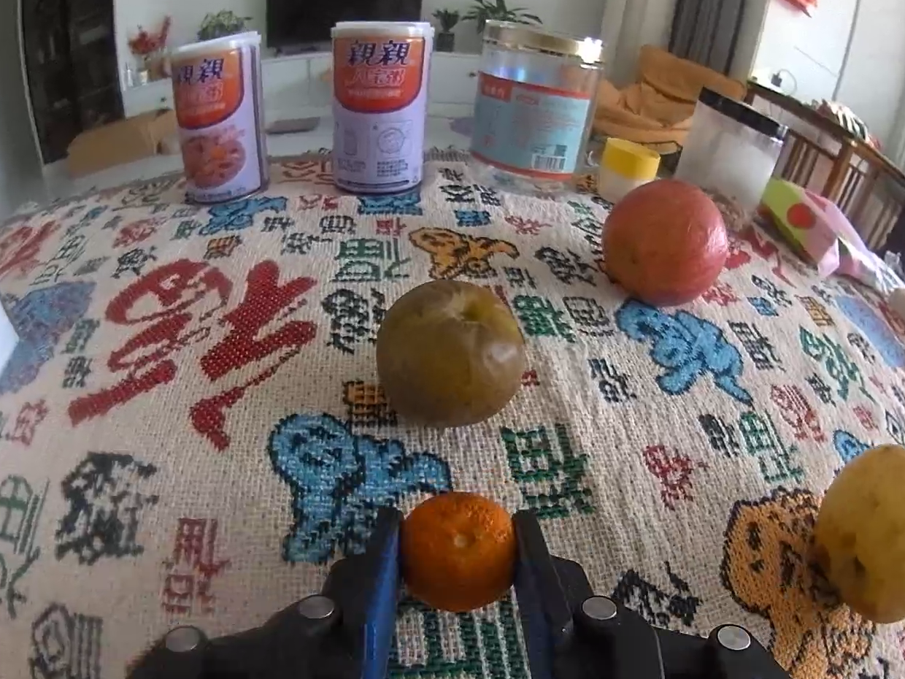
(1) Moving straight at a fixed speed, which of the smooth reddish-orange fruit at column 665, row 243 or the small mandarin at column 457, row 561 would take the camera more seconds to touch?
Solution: the smooth reddish-orange fruit
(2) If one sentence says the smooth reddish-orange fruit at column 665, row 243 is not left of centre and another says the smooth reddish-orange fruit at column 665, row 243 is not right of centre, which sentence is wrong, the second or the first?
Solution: the second
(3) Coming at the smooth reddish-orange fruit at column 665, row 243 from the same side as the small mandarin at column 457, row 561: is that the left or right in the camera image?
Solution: left
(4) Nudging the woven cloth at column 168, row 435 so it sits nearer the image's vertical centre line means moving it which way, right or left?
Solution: right
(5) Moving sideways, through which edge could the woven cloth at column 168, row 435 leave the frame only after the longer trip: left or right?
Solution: right
